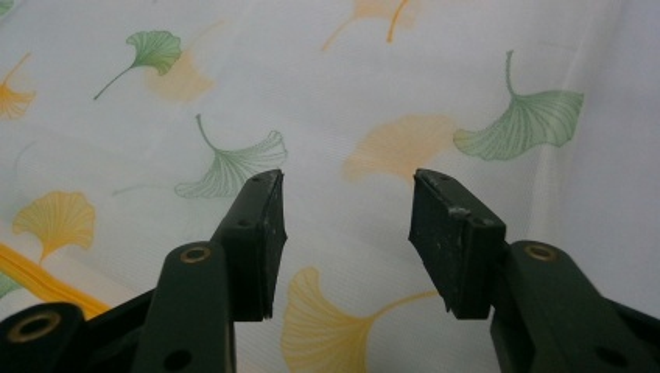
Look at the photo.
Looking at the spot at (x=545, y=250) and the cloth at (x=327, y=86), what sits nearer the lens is the spot at (x=545, y=250).
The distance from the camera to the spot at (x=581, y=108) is 6 inches.
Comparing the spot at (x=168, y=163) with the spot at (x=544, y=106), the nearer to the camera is the spot at (x=544, y=106).
